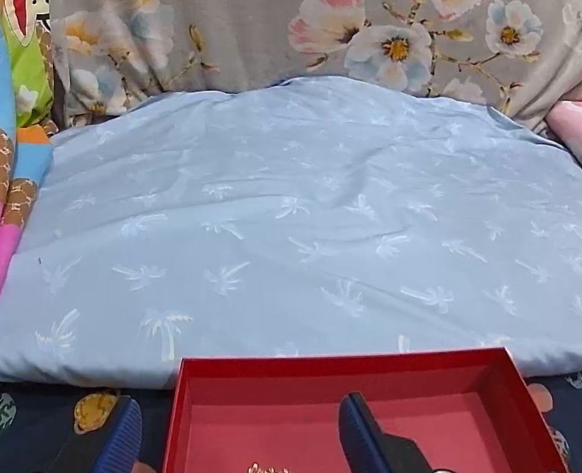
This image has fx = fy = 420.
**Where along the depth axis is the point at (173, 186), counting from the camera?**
53.0 centimeters

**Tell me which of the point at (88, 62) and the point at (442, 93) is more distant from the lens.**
the point at (442, 93)

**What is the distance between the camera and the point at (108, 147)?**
66.5 centimeters

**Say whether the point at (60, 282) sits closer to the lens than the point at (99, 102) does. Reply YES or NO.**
YES

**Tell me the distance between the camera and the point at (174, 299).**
33.0 centimeters

